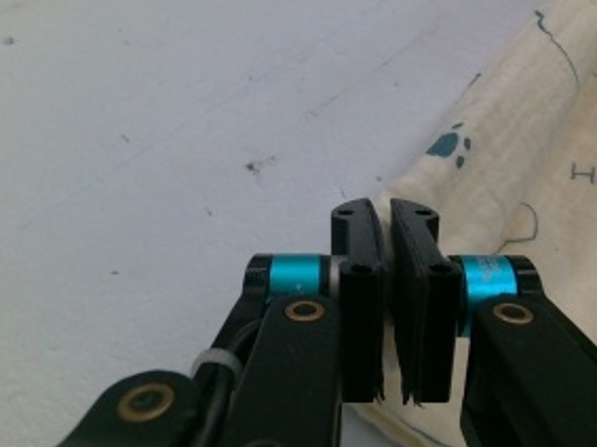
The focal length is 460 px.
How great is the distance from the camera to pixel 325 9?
26.1 cm

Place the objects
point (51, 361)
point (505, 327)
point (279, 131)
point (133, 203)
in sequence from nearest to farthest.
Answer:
point (505, 327)
point (51, 361)
point (133, 203)
point (279, 131)

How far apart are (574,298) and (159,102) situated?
7.51 inches

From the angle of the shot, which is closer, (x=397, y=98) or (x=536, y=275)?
(x=536, y=275)

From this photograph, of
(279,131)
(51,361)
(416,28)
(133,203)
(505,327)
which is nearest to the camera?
(505,327)

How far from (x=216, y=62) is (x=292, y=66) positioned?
38 millimetres

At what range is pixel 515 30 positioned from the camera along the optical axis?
25.1 cm

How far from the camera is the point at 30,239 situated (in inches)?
6.79

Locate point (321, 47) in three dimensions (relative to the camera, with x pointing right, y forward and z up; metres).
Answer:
(0.013, 0.240, 0.093)

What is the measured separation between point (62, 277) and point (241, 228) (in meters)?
0.062

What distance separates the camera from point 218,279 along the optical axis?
161 millimetres

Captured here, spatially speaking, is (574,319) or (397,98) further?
(397,98)

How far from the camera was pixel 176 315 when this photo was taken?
154mm

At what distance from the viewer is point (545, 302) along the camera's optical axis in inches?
2.92

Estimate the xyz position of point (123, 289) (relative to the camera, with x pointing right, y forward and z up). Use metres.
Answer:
(-0.059, 0.160, -0.022)

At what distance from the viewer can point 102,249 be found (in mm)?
169

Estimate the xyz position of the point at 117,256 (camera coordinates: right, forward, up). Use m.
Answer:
(-0.064, 0.167, -0.012)

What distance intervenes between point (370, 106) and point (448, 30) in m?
0.082

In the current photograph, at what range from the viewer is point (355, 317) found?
0.079 metres

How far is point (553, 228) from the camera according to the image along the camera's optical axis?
169mm

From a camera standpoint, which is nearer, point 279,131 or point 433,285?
point 433,285

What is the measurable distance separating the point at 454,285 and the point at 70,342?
0.125 m

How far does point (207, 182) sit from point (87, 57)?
0.107 m
